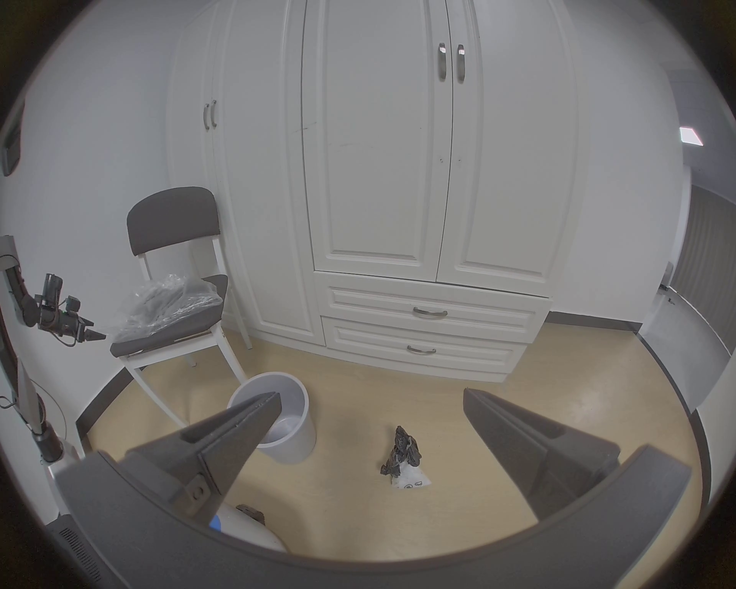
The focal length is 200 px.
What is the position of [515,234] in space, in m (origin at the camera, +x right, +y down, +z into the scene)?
(0.398, -0.165, 0.451)

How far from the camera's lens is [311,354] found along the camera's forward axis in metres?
0.919

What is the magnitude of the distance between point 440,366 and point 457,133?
2.540 feet

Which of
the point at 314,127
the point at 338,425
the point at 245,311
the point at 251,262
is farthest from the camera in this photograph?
the point at 245,311

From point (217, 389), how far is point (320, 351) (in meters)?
0.511

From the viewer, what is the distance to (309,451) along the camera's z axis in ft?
1.681

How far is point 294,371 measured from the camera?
0.828 metres

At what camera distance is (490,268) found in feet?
1.703

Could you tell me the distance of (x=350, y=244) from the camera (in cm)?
58.9

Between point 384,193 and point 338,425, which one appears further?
point 338,425

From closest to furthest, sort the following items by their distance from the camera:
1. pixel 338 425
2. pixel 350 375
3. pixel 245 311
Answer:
pixel 338 425 → pixel 350 375 → pixel 245 311

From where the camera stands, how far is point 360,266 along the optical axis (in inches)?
24.33

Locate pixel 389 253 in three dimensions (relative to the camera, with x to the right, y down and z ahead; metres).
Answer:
(0.064, -0.121, 0.575)

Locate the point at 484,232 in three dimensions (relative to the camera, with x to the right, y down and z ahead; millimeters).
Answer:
(314, -166, 475)

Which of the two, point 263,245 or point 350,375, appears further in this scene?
point 350,375

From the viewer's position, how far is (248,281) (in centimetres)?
78.4

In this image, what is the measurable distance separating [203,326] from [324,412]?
503mm

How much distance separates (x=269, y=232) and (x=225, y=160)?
0.325 meters

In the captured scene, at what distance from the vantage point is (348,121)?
16.22 inches

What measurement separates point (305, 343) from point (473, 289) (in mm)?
734

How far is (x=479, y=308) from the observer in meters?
0.574

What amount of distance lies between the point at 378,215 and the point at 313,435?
27.00 inches

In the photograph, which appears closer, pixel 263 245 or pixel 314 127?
pixel 314 127
